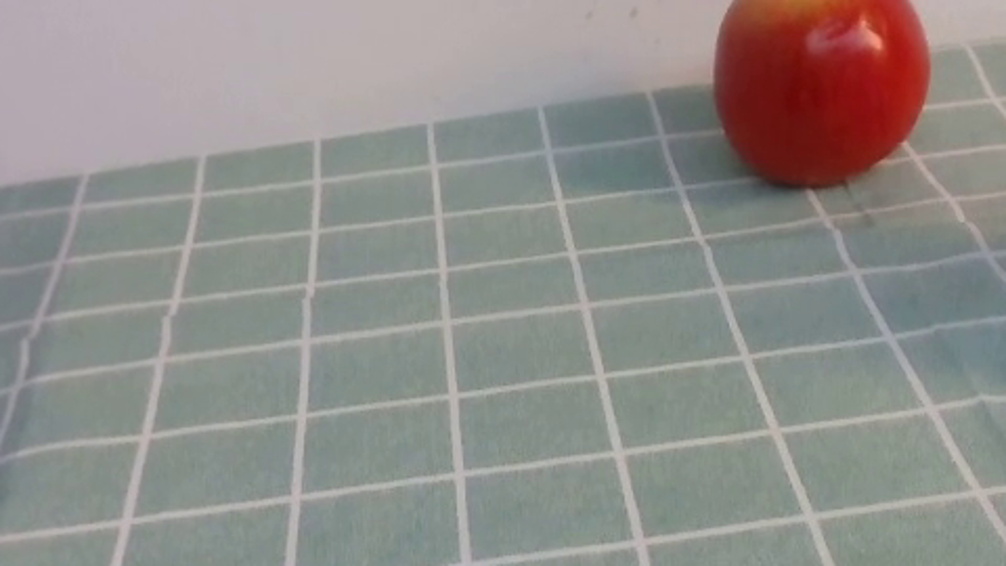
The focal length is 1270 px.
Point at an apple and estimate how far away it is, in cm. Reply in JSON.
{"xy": [822, 61], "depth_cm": 45.0}
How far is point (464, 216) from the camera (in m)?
0.49
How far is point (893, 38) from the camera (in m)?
0.46
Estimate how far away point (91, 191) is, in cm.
52.1
